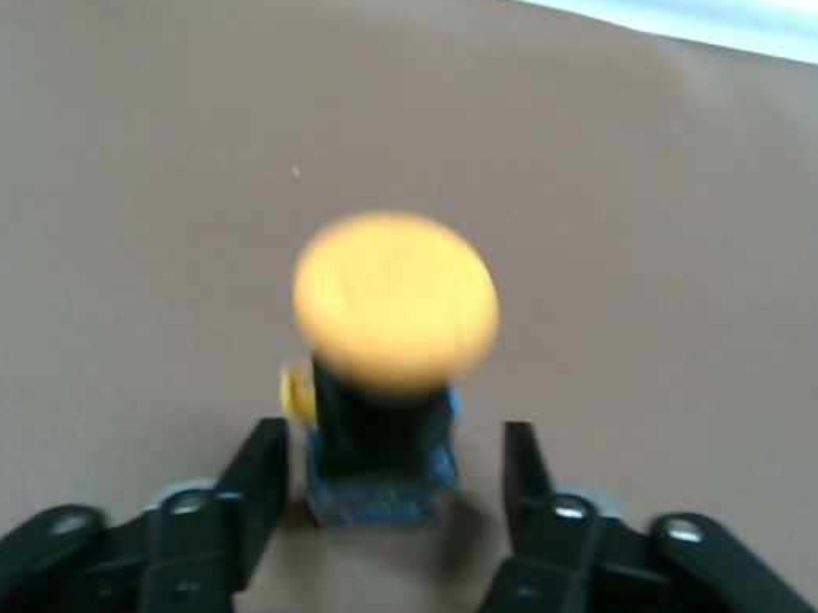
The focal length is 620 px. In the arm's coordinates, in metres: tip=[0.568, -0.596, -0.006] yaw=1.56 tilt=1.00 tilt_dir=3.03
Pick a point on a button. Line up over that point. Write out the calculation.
Button: pixel (393, 359)
Spot straight below the gripper: (395, 487)
Offset right in the image ≈ -0.005 m
Offset up in the image ≈ -0.014 m, ignoring height (the point only appears above the landing spot because of the viewpoint)
Image right, in the arm's axes = (cos(yaw), sin(yaw)) = (cos(1.56), sin(1.56)) = (0.011, 1.000)
Image up, in the arm's axes = (-sin(yaw), cos(yaw)) = (-1.000, 0.011)
Move = offset right * image right + offset up * image up = -0.005 * (0.011, 1.000) + (-0.014) * (-1.000, 0.011) = (0.014, -0.005) m
Target = tip + move = (0.568, -0.596) + (0.014, -0.005) = (0.582, -0.601) m
Length of the move = sqrt(0.014^2 + (-0.005)^2) = 0.015 m
Lined up before the move (within 0.02 m)? 0.015 < 0.02, so yes
